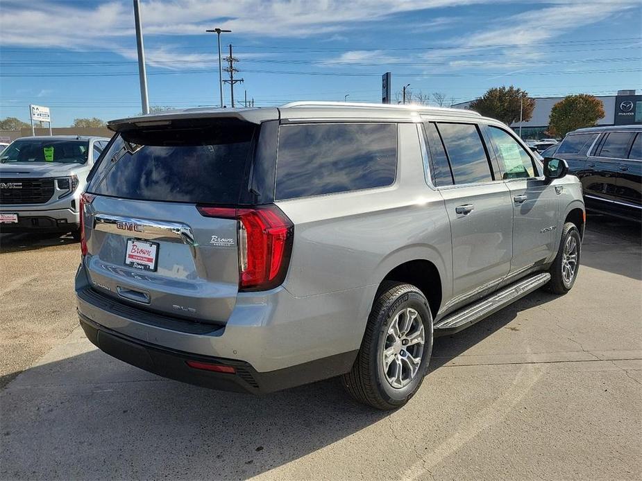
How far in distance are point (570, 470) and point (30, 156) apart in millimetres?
9852

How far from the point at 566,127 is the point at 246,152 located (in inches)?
2267

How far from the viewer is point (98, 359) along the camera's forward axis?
3.88 meters

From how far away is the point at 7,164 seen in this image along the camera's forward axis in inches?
342

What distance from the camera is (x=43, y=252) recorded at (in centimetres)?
755

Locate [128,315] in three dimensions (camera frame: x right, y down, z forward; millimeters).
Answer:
(-1076, 418, 2707)

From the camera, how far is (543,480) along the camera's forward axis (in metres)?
2.46

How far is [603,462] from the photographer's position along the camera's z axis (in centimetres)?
260

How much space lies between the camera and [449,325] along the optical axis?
11.3 feet

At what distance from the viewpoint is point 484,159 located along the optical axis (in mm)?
4031

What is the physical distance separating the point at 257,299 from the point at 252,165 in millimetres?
657

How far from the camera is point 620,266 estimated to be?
6.76 meters

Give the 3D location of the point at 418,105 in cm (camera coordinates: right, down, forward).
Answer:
(73, -100, 359)

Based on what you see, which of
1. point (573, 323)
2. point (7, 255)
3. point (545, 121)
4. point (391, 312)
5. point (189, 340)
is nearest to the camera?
point (189, 340)

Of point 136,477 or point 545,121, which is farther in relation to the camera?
point 545,121

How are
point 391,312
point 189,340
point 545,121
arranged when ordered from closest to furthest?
point 189,340
point 391,312
point 545,121

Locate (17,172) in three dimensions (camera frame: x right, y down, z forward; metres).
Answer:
(-4.91, -1.10, 7.84)

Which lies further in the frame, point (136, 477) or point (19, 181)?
point (19, 181)

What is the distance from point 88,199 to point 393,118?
6.66ft

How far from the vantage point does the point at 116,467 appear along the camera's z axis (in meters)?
2.58

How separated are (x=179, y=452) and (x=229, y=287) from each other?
3.53 ft

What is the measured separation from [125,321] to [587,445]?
8.81 ft

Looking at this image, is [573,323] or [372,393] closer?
[372,393]
